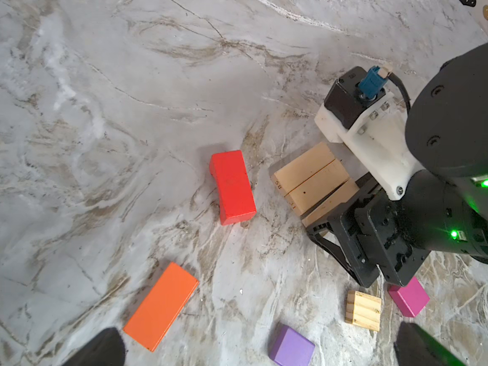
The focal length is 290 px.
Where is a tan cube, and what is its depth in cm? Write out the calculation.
Location: (364, 311)
Opposite edges: (345, 305), (380, 315)
Size in the image = √((380 − 345)² + (315 − 305)²) = 36 px
True size ≈ 3.5 cm
Distance from the camera = focal length × true size / size in the image = 290 × 3.5 / 36 = 28.2 cm
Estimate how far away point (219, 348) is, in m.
0.25
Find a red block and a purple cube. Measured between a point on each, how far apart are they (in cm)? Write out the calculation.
Red block: at (232, 187), depth ≈ 26.5 cm
Purple cube: at (291, 349), depth ≈ 25.1 cm
Difference across the image ≈ 14.3 cm
Depth difference = 26.5 − 25.1 = 1.4 cm
Total distance = √(difference across the image² + depth difference²) = √(14.3² + 1.4²) = 14.4 cm
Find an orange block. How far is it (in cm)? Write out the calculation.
Location: (162, 304)
Opposite edges: (146, 295), (176, 317)
Size in the image = √((176 − 146)² + (317 − 295)²) = 37 px
True size ≈ 3.0 cm
Distance from the camera = focal length × true size / size in the image = 290 × 3.0 / 37 = 23.5 cm
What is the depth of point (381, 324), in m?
0.30
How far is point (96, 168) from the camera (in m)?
0.27
